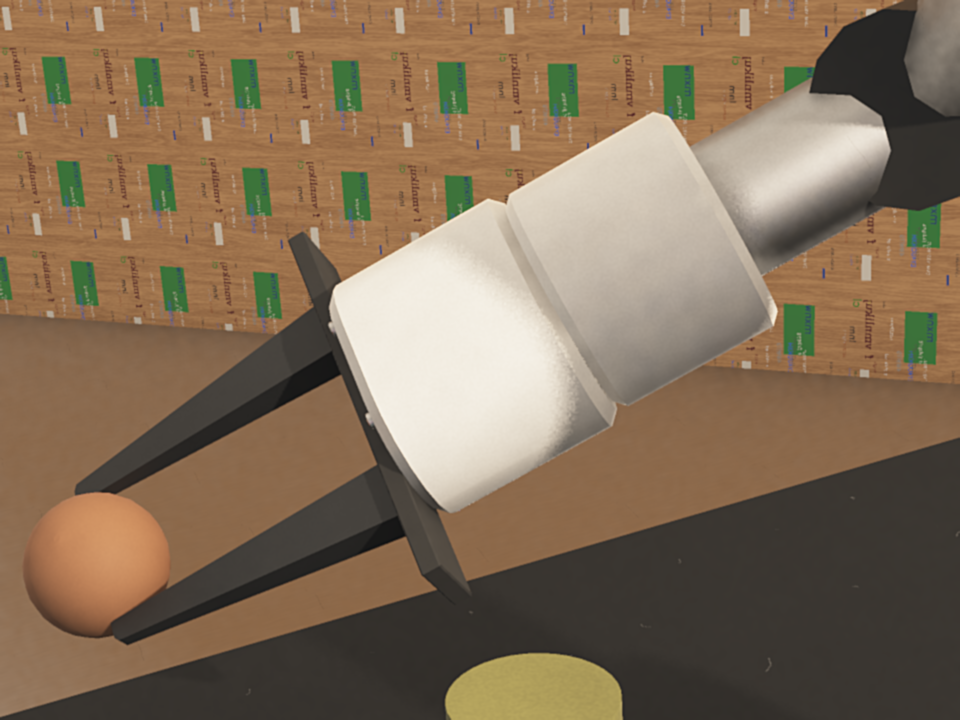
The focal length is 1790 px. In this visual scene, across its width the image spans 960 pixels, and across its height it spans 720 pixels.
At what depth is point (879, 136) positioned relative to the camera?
479 mm

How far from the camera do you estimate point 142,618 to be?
51.0 cm

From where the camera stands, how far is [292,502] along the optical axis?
266.3 centimetres

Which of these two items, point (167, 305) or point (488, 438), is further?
point (167, 305)

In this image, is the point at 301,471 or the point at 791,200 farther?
the point at 301,471

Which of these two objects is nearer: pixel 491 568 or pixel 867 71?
pixel 867 71

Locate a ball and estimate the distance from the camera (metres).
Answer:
(94, 562), 0.508 metres

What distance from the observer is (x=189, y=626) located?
2315 millimetres

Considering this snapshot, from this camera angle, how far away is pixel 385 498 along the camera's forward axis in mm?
494

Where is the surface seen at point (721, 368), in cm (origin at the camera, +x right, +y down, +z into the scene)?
(41.8, 1.5, 308.9)

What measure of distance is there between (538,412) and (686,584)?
21.8 cm

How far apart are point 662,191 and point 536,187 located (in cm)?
3.9

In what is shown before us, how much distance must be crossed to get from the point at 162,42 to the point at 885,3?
130.6 cm

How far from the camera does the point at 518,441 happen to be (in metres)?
0.486

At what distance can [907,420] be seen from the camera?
2825mm

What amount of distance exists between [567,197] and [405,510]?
96mm

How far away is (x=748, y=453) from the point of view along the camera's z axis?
2.738 m

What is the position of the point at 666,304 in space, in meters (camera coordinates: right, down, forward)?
(0.050, -0.015, 0.476)
